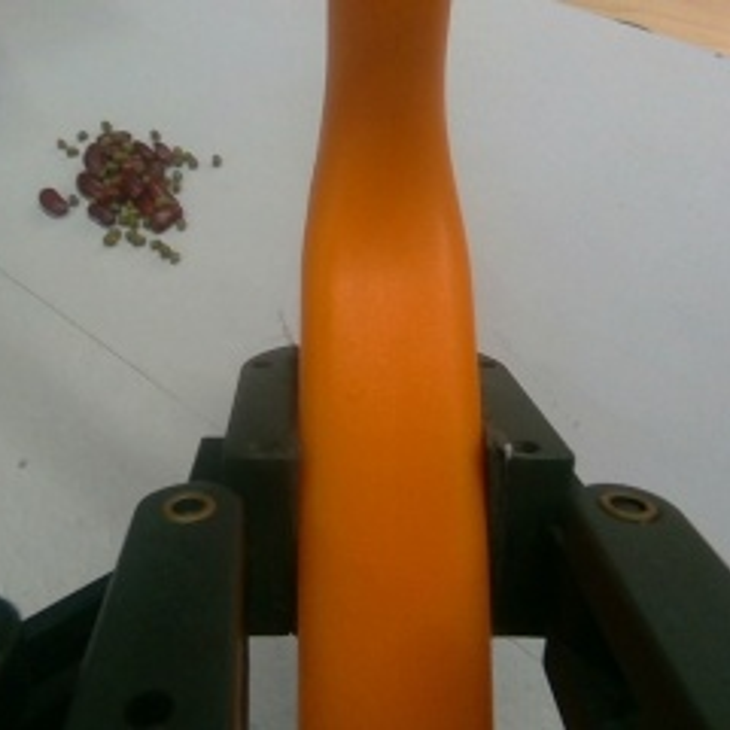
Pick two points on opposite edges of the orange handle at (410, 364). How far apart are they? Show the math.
Actual span: about 2.3 cm
Edge pixels: (302, 367), (475, 363)
Span in pixels = sqrt((475 - 302)^2 + (367 - 363)^2) = 173 px
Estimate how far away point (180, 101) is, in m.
0.313
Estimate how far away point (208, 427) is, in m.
0.216
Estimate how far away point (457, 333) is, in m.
0.087
